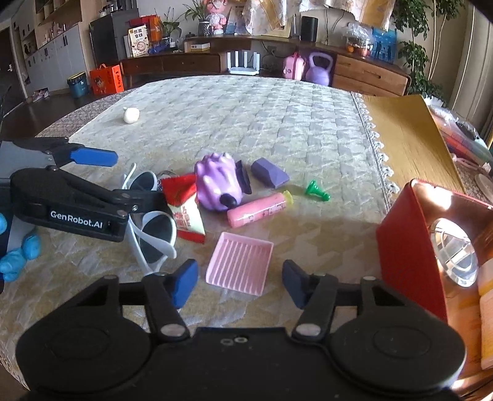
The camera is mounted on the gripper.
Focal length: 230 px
### To get the red box at (406, 243) to the horizontal middle of the wrist-camera image, which way does it need to be moved sideways?
left

### The pink tray at (238, 266) is the destination. Which way should the red box at (406, 243) be pushed: left or right?
left

### Pretend the robot grabs the red box at (406, 243) and brings it to the pink tube. Does the gripper carry it left or right in the frame?
left

